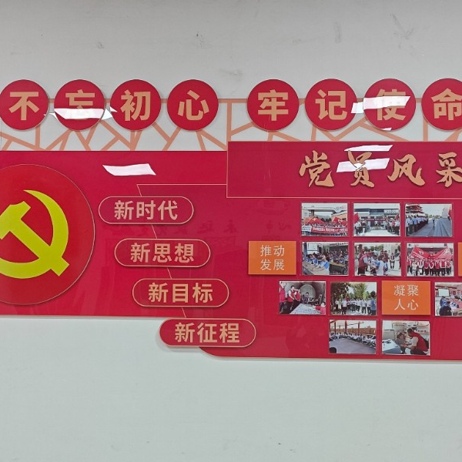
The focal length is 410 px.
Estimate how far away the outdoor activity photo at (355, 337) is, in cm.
200.9
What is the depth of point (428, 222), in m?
2.021
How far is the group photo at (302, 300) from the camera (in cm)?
202.3
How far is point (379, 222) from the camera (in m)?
2.027
